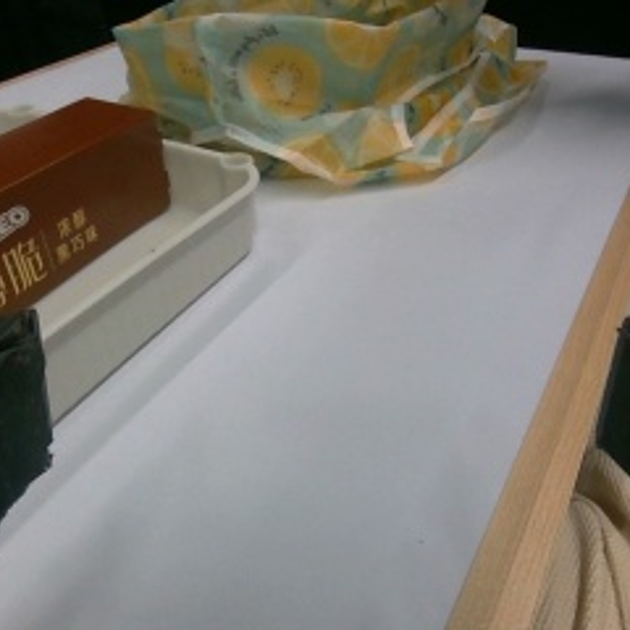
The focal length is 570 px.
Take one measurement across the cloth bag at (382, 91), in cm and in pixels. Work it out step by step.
Real span ≈ 26.9 cm
Opposite edges: (129, 91), (528, 91)
Span in pixels = 528 − 129 = 399 px
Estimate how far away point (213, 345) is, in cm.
23.2
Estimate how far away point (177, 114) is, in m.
0.334
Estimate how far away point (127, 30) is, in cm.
32.7
